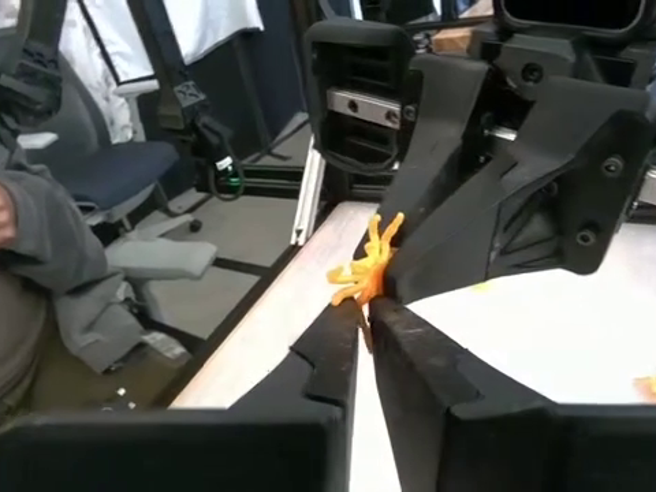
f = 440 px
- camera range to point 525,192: 12 cm
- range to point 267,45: 312 cm
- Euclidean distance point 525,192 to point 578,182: 2 cm
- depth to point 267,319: 47 cm
